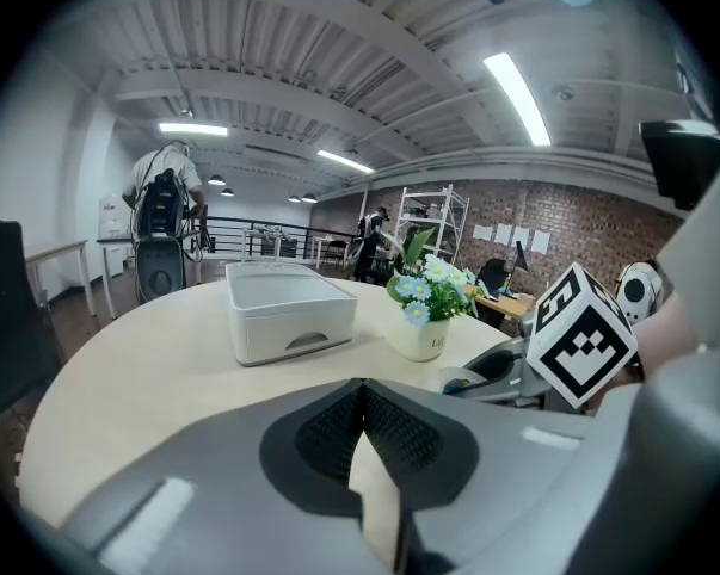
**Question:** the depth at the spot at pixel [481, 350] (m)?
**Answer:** 0.377

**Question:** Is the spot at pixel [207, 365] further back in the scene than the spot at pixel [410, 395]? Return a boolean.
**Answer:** True

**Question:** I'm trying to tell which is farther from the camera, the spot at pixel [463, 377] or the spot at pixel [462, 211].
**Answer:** spot at pixel [462, 211]

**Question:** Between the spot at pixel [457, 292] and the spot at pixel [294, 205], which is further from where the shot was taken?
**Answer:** spot at pixel [294, 205]

